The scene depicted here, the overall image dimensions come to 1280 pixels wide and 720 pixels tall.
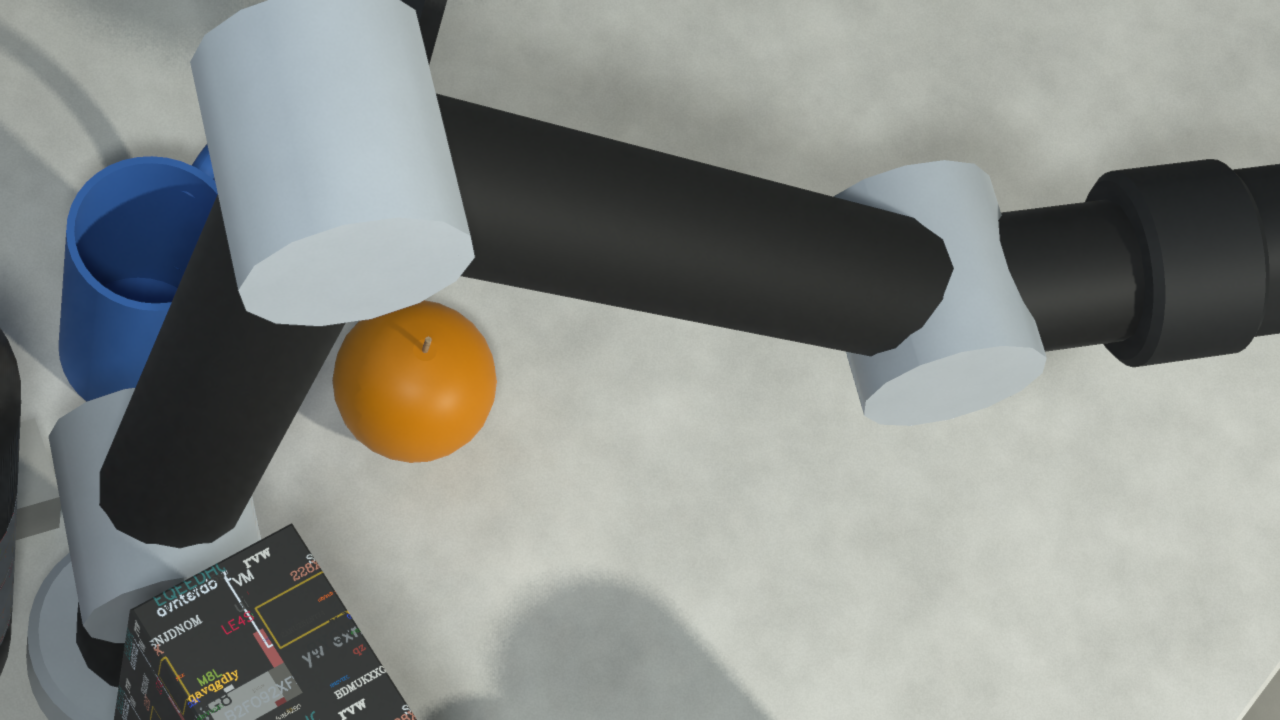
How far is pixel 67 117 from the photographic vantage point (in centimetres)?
128.1

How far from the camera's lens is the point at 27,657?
1.167 meters

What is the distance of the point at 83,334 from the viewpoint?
117.9 centimetres

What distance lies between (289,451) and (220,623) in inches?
13.50

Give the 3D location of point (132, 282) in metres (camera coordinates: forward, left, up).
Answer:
(1.252, 0.208, 0.032)

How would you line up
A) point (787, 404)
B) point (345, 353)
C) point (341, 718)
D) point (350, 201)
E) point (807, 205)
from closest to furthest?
1. point (350, 201)
2. point (341, 718)
3. point (807, 205)
4. point (345, 353)
5. point (787, 404)

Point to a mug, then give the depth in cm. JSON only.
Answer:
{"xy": [132, 258], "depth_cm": 123.6}

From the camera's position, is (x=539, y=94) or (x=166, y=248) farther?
(x=539, y=94)

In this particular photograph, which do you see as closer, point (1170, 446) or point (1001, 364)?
point (1001, 364)

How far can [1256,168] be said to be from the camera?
1.075 meters

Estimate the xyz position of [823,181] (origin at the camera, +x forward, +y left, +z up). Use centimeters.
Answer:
(134.2, -8.1, 7.9)

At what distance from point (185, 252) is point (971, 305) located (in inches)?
14.17

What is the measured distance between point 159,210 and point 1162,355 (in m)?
0.400

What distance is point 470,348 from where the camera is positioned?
121.2 cm

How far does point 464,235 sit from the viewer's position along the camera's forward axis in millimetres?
814

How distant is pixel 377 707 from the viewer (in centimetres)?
89.8

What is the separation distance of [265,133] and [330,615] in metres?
0.171

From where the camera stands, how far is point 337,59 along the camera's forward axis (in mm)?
809
